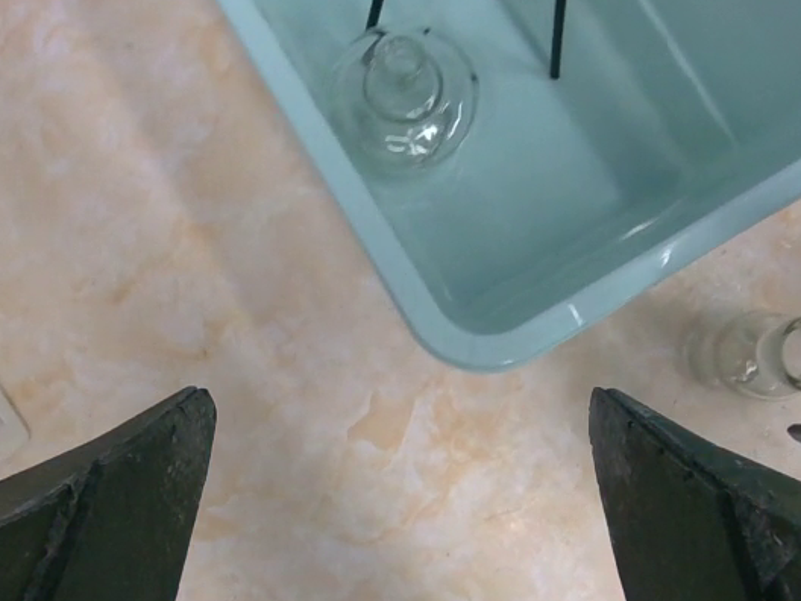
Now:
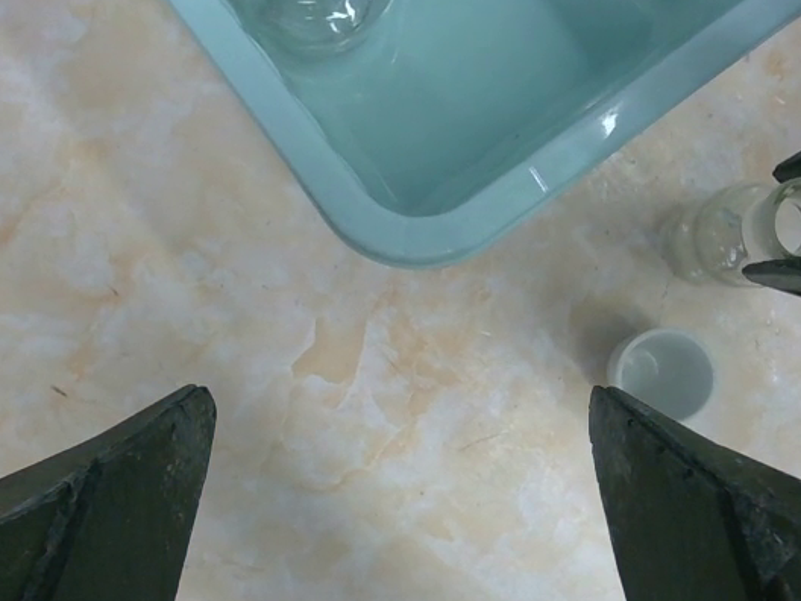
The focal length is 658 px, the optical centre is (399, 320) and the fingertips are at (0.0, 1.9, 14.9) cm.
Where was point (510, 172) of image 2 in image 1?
[556, 308]
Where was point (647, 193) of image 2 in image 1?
[668, 311]
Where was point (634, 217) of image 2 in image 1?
[657, 331]
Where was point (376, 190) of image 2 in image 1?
[435, 289]
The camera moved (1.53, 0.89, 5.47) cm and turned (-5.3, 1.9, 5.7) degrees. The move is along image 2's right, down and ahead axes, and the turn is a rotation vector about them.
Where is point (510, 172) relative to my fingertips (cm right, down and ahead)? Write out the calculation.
Match in image 1: (556, 308)
Lens distortion: small
Corrected for the turn = (556, 308) rotated by (5.3, -1.9, -5.7) degrees = (529, 233)
Disparity in y = 233 - 172 = 61 px
Pixels from centre = 233 - 320 = -87 px
Depth = (focal length × move down - pixels from centre × move ahead) / disparity = (658 × 0.89 - (-87) × 5.47) / 61 = (585.62 - (-475.89)) / 61 = 1061.51 / 61 = 17.4 cm
Right of the camera = (x - centre x) × depth / focal length = (510 - 399) × 17.4 / 658 = 2.9 cm
Down from the camera = (y - centre y) × depth / focal length = (172 - 320) × 17.4 / 658 = -3.9 cm
Offset = (right, down, depth) - fingertips = (2.9, -3.9, 17.4) - (0.0, 1.9, 14.9) = (2.9, -5.8, 2.5) cm
Between the fingers? no
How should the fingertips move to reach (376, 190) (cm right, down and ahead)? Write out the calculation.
Match in image 1: (435, 289)
Lens distortion: small
Corrected for the turn = (435, 289) rotated by (5.3, -1.9, -5.7) degrees = (407, 225)
Disparity in y = 225 - 190 = 35 px
Pixels from centre = 225 - 320 = -95 px
Depth = (focal length × move down - pixels from centre × move ahead) / disparity = (658 × 0.89 - (-95) × 5.47) / 35 = (585.62 - (-519.65)) / 35 = 1105.27 / 35 = 31.6 cm
Right of the camera = (x - centre x) × depth / focal length = (376 - 399) × 31.6 / 658 = -1.1 cm
Down from the camera = (y - centre y) × depth / focal length = (190 - 320) × 31.6 / 658 = -6.2 cm
Offset = (right, down, depth) - fingertips = (-1.1, -6.2, 31.6) - (0.0, 1.9, 14.9) = (-1.1, -8.1, 16.7) cm
Between the fingers? no
